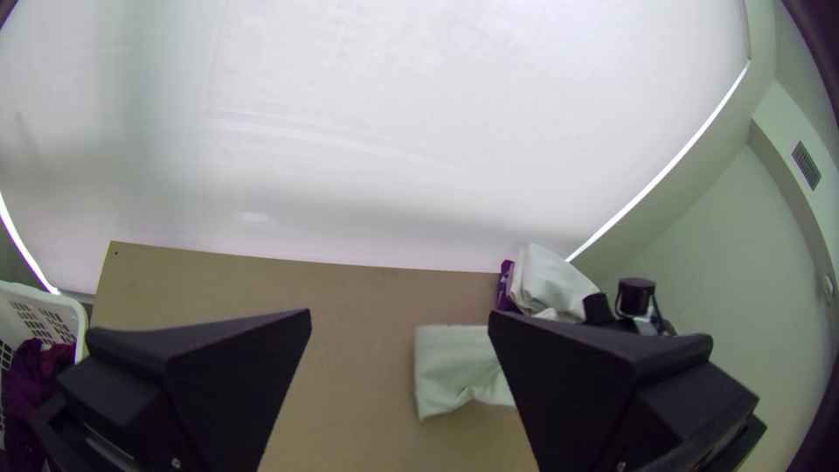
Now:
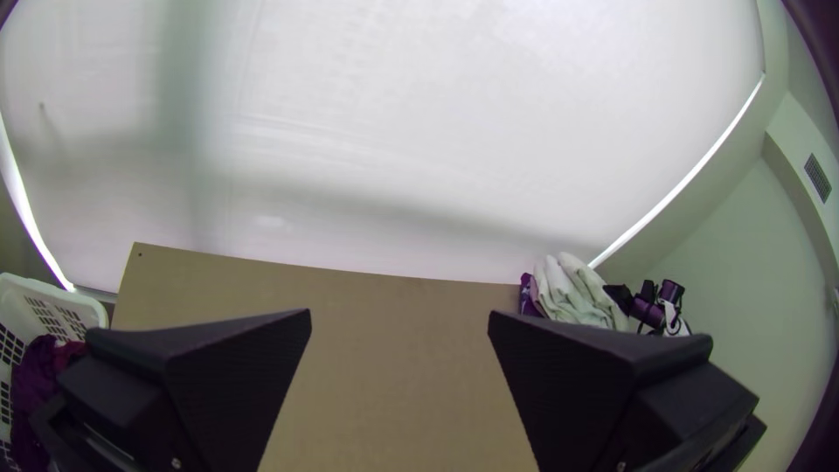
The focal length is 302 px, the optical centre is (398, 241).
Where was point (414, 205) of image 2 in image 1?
[388, 197]
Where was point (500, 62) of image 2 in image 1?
[470, 52]
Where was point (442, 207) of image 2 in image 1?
[416, 199]
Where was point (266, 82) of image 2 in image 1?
[236, 79]
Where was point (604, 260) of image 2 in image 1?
[580, 252]
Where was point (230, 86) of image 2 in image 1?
[201, 84]
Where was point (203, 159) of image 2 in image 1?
[178, 157]
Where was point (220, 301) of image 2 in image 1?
[198, 297]
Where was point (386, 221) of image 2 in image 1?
[361, 214]
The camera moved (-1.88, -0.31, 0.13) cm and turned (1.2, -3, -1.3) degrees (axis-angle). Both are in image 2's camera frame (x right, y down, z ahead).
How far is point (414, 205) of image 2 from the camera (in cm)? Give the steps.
In image 1: (388, 197)
Lens distortion: small
Without the rotation = (388, 197) rotated by (-1.2, 3, 1.3) degrees = (405, 203)
Parallax in x = 405 - 414 = -9 px, too small to triangulate
Depth by eye ~ 58.1 cm
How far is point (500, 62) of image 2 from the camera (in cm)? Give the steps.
In image 1: (470, 52)
Lens distortion: too large to triangulate
Depth by eye ~ 36.5 cm
